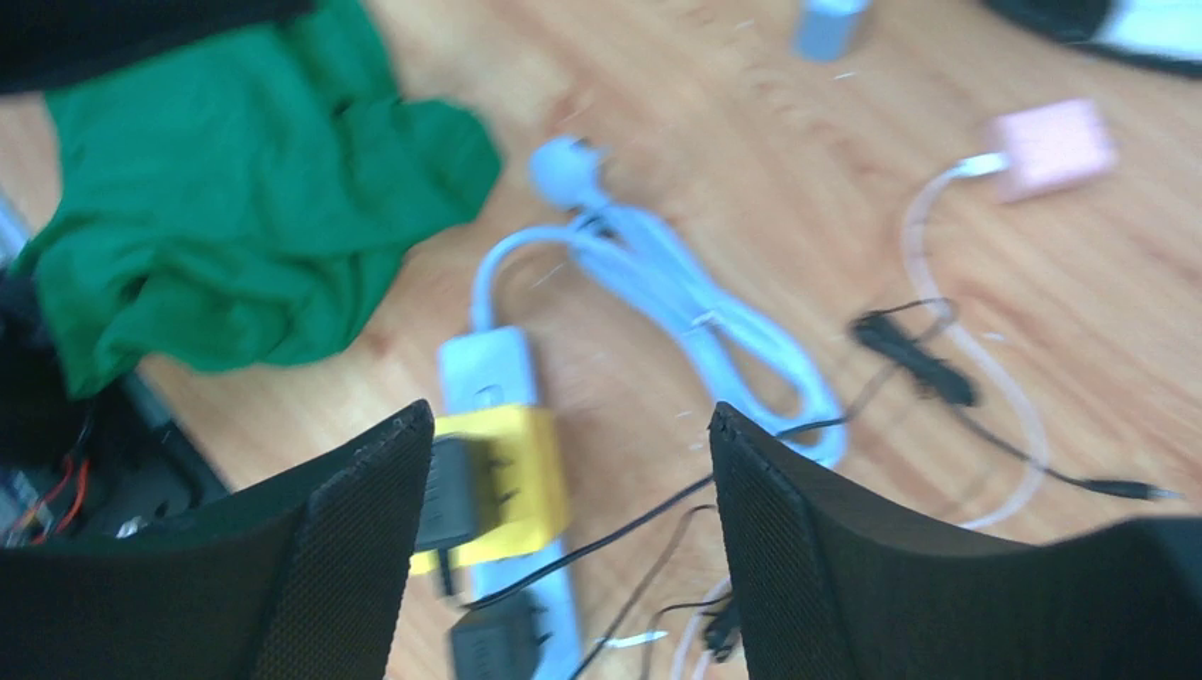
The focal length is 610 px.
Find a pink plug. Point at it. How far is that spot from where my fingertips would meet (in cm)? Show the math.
Where the fingertips would meet: at (571, 416), depth ≈ 14.9 cm
Pink plug: at (1053, 142), depth ≈ 29.6 cm
Forward = object depth - fingertip depth = 29.6 - 14.9 = 14.7 cm
Right of the fingertips ≈ 23.0 cm
Down from the fingertips ≈ -11.5 cm
Distance = √(forward² + right² + down²) = √(14.7² + 23.0² + (-11.5)²) = 29.6 cm
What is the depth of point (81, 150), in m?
0.361
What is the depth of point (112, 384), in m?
0.352
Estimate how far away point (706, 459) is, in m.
0.316
